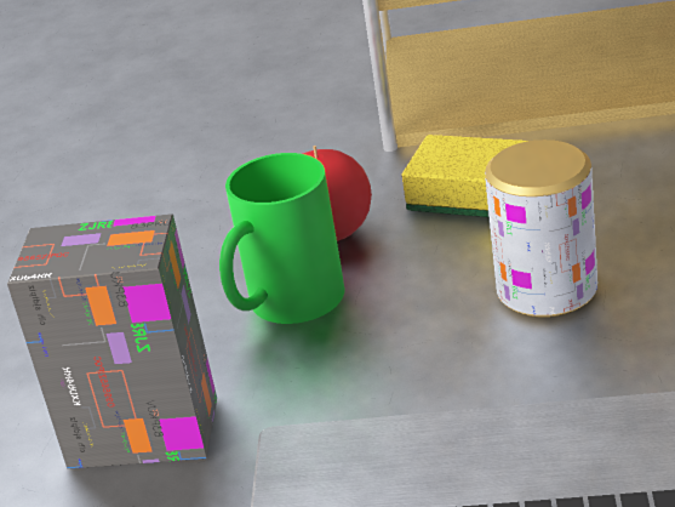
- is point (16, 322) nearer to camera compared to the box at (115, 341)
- no
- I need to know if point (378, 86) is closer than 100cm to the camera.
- no
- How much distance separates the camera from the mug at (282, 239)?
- around 105.4cm
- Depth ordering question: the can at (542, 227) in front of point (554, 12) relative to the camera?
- yes
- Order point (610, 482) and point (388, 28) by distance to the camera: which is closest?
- point (610, 482)
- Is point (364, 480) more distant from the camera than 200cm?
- no
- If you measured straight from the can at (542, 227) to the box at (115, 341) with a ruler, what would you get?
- around 30.6cm
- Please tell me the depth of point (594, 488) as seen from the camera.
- around 88.6cm
